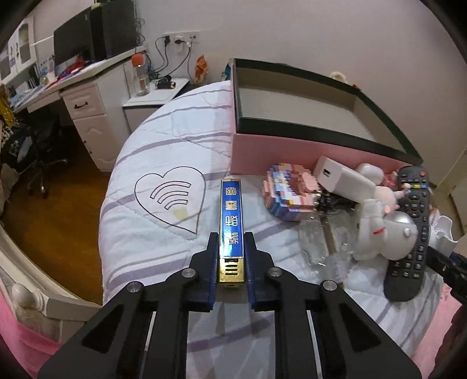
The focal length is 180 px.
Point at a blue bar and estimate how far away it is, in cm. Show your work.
Pixel: (230, 222)
Opposite edges: (219, 231), (243, 231)
Size in pixels = 243 − 219 = 24 px
Real size ≈ 1.5 cm
Depth = focal length × real size ÷ size in pixels = 180 × 1.5 ÷ 24 = 11.2 cm
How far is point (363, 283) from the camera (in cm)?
10.5
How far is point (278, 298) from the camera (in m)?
0.064
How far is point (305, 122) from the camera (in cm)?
23.3
